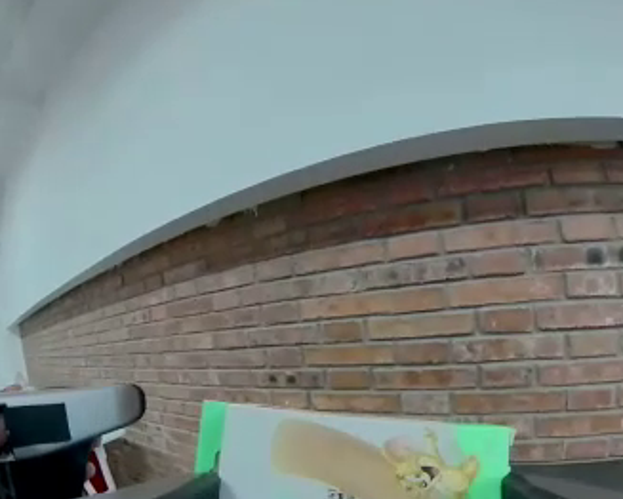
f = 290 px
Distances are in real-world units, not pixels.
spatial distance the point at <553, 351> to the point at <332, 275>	51cm
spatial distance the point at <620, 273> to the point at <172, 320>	125cm
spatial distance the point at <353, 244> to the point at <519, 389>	48cm
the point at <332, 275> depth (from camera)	68cm
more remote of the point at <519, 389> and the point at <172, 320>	The point at <172, 320>
